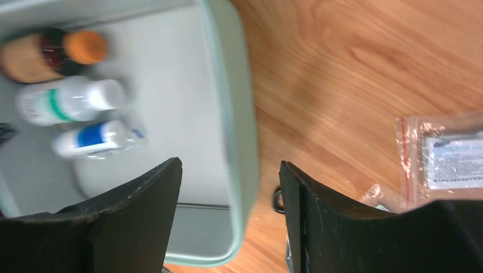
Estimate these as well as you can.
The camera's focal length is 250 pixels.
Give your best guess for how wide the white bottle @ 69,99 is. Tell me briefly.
Maybe 4.3 cm.
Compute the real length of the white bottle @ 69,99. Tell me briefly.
Looks like 10.9 cm.
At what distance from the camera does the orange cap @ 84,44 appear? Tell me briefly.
Close to 21.6 cm.
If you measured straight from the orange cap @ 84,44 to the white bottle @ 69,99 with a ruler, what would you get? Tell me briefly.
Just about 5.4 cm.
